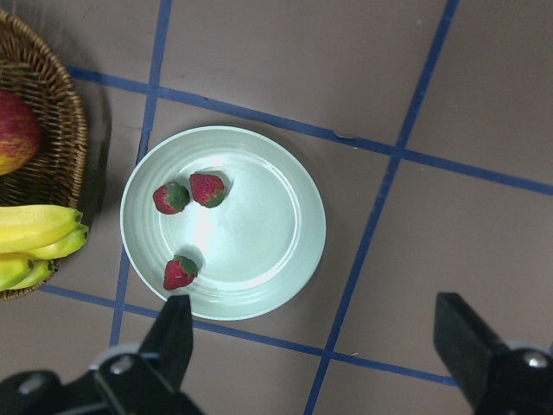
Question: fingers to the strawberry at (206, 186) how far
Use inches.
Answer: 9.4 inches

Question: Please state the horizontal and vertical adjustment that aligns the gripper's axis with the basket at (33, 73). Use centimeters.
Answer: Left 24.7 centimeters, up 11.4 centimeters

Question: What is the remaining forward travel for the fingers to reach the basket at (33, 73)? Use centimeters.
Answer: 23.4 centimeters

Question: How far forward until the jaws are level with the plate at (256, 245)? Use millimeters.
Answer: 250 millimeters

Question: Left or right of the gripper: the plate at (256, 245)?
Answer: Left

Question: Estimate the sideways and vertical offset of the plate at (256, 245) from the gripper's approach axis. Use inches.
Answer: Left 1.8 inches, down 2.2 inches

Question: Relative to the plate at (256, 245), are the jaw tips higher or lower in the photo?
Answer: Lower

